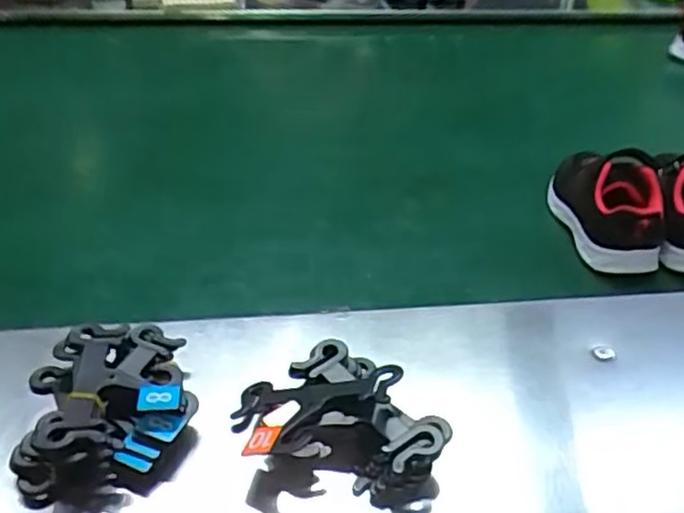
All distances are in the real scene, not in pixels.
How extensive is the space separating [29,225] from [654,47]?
1.200m

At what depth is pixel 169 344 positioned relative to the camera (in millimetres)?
430

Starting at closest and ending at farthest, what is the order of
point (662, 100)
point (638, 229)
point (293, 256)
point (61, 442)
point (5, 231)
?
point (61, 442)
point (638, 229)
point (293, 256)
point (662, 100)
point (5, 231)

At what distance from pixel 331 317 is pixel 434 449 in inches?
5.83

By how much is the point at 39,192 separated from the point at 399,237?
93.4cm

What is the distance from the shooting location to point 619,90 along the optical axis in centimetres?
94.1

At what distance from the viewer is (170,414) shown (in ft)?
1.237

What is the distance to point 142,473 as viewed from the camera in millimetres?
361

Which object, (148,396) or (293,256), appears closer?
(148,396)

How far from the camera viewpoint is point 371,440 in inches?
14.84

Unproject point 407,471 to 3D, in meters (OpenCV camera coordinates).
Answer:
(0.035, 0.115, 0.362)

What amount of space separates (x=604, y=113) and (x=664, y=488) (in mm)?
549

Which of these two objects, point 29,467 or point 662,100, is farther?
point 662,100

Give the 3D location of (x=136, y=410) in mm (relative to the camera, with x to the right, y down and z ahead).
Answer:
(-118, 88, 381)

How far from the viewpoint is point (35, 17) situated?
3.557ft

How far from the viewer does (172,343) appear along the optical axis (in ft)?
1.410

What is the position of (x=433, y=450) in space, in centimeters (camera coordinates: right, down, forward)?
(4.9, 10.4, 36.3)

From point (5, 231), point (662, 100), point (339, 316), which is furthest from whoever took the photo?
point (5, 231)

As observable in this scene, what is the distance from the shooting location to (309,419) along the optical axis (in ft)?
1.238

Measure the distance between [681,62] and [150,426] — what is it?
984 mm

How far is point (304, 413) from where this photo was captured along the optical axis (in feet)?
1.241

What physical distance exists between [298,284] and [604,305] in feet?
1.001
